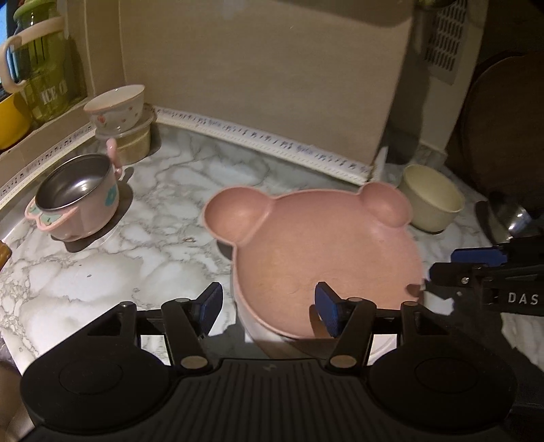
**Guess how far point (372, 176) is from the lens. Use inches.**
About 12.8 inches.

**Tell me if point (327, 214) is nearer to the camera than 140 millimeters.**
nope

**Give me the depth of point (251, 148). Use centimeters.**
35.7 centimeters or so.

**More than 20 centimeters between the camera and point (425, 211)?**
yep

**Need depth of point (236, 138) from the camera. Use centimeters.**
Depth: 36.6 centimeters.

